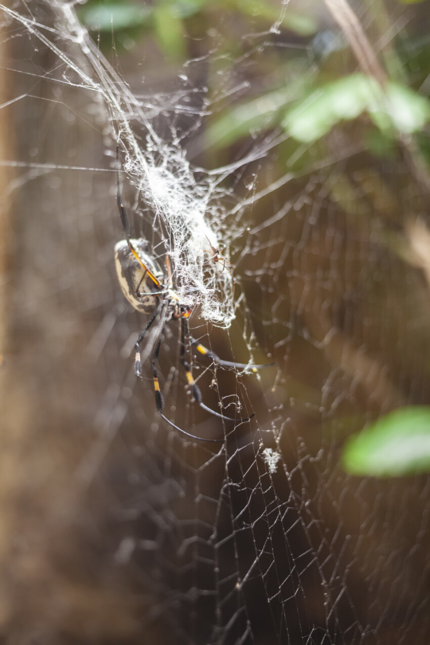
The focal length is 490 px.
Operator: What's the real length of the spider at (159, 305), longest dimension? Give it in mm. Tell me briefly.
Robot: Looks like 90 mm.
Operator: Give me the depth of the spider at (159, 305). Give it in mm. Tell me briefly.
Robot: About 148 mm.
